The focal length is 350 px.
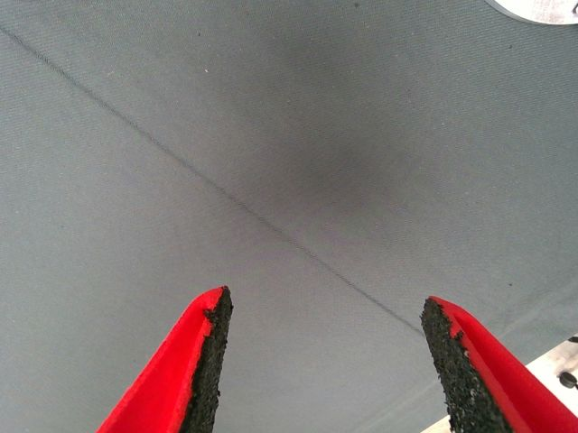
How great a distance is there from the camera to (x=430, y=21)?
0.162 meters

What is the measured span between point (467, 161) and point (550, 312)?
0.145 m

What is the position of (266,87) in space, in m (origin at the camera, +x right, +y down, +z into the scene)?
(-0.014, -0.065, 0.170)

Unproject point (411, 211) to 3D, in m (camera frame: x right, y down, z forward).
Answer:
(0.068, -0.005, 0.207)

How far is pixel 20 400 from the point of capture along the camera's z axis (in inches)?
10.05

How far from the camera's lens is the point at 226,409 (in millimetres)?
276

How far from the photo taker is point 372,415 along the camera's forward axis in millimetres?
292

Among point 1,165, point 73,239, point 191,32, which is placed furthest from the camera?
point 73,239

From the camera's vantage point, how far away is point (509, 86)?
0.584ft

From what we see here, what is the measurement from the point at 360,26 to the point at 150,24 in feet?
0.312

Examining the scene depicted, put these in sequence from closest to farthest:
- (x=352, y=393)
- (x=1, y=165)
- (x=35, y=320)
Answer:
(x=1, y=165) → (x=35, y=320) → (x=352, y=393)

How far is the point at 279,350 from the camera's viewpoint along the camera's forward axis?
250 millimetres

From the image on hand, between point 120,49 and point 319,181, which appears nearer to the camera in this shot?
point 120,49

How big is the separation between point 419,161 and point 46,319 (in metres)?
0.250

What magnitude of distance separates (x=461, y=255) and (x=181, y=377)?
20.5 centimetres

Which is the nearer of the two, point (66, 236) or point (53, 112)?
point (53, 112)

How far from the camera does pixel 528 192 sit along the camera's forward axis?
0.677ft

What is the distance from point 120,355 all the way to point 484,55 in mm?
285

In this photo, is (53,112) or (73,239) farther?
(73,239)

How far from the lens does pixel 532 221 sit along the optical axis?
0.216 metres

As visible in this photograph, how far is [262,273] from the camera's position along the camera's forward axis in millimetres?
219

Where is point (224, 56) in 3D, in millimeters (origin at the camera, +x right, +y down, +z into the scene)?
(-33, -76, 162)

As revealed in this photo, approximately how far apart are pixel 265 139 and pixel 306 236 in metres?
0.063
